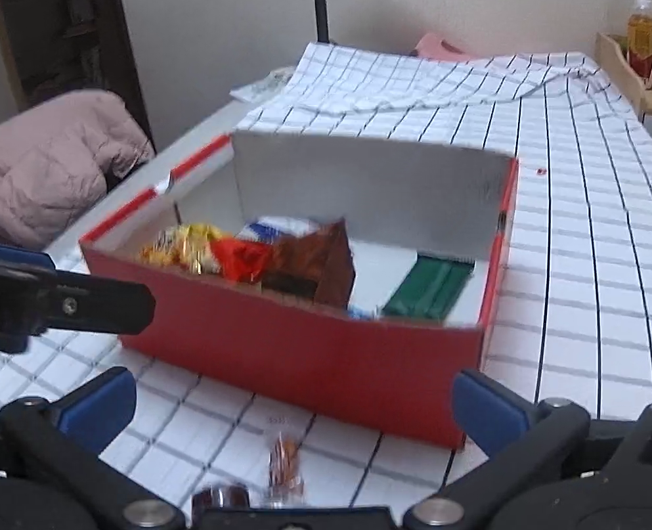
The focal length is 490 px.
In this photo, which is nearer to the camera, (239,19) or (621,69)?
(621,69)

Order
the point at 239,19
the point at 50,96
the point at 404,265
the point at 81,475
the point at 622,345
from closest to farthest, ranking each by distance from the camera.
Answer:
the point at 81,475 < the point at 622,345 < the point at 404,265 < the point at 239,19 < the point at 50,96

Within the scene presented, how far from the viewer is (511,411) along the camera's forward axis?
0.325 ft

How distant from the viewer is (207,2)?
1.123 meters

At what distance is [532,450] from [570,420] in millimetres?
14

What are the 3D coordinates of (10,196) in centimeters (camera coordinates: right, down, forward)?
(-70.5, -15.4, 92.4)

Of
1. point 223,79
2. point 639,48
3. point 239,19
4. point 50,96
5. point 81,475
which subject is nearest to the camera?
point 81,475

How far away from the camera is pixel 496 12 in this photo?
0.964 metres

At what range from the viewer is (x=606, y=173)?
21.72 inches

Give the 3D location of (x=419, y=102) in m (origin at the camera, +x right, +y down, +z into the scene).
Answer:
(0.163, -0.278, 0.797)

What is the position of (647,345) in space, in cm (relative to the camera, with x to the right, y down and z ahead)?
(25.5, 6.3, 32.2)

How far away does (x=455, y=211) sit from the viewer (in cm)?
41.2

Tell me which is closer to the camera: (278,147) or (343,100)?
(278,147)

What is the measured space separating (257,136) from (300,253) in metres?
0.187

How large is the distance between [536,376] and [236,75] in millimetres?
1144

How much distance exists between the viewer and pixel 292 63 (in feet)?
3.825

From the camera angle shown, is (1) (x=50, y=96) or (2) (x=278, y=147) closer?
(2) (x=278, y=147)

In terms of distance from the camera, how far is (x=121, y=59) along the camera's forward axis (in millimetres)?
2493

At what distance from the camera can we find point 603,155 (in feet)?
1.945

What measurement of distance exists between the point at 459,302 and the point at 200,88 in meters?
1.128

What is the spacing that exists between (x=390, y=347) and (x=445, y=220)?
212 millimetres

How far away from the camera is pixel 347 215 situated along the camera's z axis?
461 mm

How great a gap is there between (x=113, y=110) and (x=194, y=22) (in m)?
0.323
